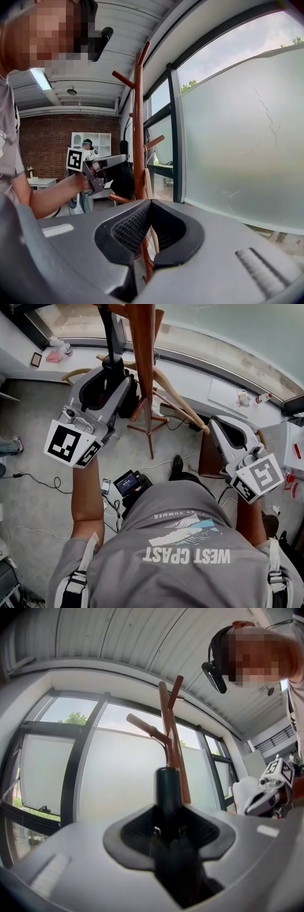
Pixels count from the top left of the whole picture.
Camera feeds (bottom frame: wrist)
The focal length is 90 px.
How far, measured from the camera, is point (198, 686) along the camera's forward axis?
1.14 metres

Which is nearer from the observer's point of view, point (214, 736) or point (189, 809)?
point (189, 809)

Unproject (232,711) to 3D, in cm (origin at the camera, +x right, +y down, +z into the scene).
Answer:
(182.8, -115.9, 143.0)

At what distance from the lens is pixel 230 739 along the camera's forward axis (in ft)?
5.33

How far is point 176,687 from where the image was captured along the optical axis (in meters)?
0.18

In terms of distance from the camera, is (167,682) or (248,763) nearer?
(167,682)

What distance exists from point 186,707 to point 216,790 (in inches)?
54.65

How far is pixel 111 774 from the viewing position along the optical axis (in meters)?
0.78

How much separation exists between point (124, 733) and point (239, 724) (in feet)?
9.52

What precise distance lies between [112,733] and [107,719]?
0.26 metres

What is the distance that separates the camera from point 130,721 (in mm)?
169

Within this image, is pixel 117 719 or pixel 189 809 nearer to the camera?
pixel 189 809

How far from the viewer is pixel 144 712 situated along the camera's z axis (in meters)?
1.29

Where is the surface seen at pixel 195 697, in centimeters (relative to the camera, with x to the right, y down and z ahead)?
(71.4, -109.0, 123.4)

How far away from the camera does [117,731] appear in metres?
0.97

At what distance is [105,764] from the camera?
796mm

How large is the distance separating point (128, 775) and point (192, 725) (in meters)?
1.52
